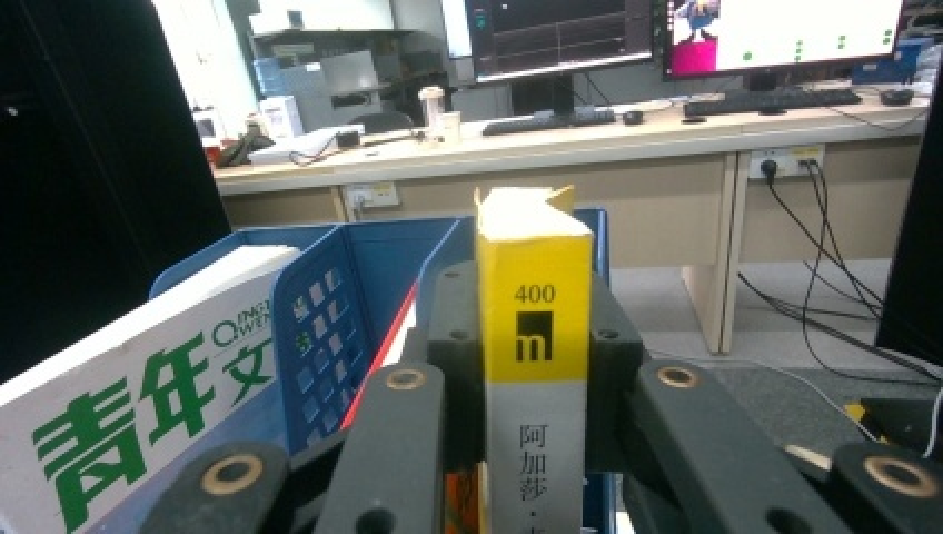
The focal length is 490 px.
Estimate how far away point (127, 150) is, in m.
1.24
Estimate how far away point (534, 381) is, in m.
0.07
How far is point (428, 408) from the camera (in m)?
0.06
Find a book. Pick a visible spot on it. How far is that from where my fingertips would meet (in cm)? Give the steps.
Where the fingertips would meet: at (509, 296), depth ≈ 11.2 cm
Book: at (532, 241), depth ≈ 7.0 cm
Ahead = object depth - fingertip depth = 7.0 - 11.2 = -4.2 cm
Right of the fingertips ≈ 0.0 cm
Down from the fingertips ≈ -1.0 cm
Total distance = sqrt(ahead^2 + right^2 + down^2) = sqrt((-4.2)^2 + 0.0^2 + (-1.0)^2) = 4.3 cm
